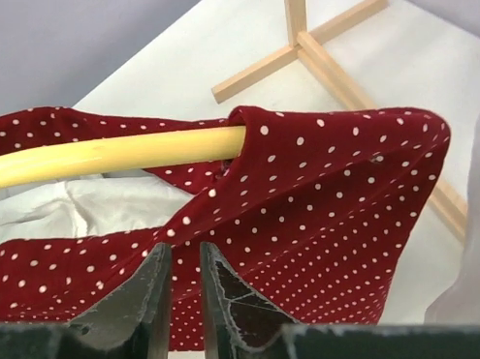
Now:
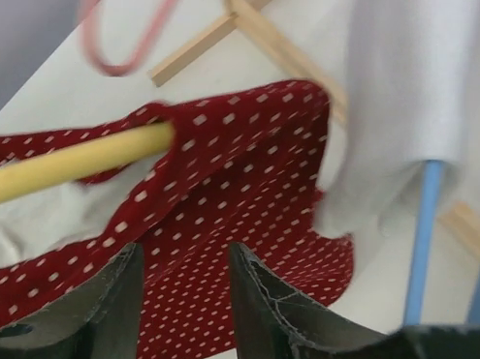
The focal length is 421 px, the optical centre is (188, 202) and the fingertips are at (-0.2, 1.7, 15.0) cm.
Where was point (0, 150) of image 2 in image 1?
[95, 128]
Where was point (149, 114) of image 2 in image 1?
[243, 117]
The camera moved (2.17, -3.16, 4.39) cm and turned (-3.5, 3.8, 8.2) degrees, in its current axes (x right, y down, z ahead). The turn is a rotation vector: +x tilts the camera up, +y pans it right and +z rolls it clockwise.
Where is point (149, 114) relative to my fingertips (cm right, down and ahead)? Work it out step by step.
Same point in image 1: (243, 117)
Lens distortion: small
Corrected for the turn = (243, 117) rotated by (3.5, -3.8, -8.2) degrees = (201, 85)
Disparity in x = 201 - 149 = 52 px
Pixels from centre = 201 - 188 = 13 px
Depth = (focal length · move right - pixels from centre · move ahead) / disparity = (421 · 2.17 - 13 · 4.39) / 52 = (913.57 - 57.07) / 52 = 856.5 / 52 = 16.5 cm
Right of the camera = (x - centre x) · depth / focal length = (149 - 188) · 16.5 / 421 = -1.5 cm
Down from the camera = (y - centre y) · depth / focal length = (114 - 202) · 16.5 / 421 = -3.4 cm
Offset = (right, down, depth) - fingertips = (-1.5, -3.4, 16.5) - (-0.2, 1.7, 15.0) = (-1.3, -5.1, 1.5) cm
Between the fingers? no
